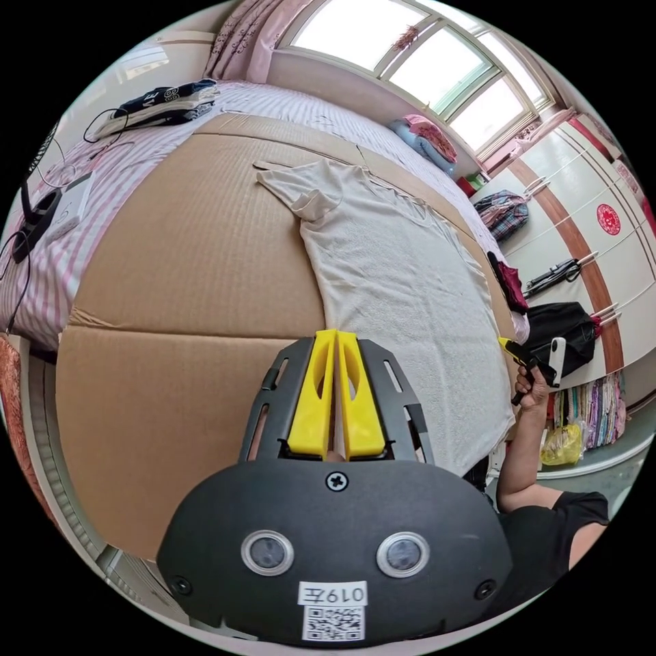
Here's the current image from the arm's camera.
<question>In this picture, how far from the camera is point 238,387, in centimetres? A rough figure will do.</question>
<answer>18</answer>
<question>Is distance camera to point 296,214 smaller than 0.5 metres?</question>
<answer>Yes</answer>
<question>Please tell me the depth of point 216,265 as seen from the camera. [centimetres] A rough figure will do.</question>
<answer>21</answer>
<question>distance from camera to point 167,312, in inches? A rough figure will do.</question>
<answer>7</answer>
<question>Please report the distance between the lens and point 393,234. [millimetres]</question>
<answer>396</answer>
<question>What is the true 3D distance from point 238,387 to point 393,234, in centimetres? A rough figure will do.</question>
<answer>43</answer>
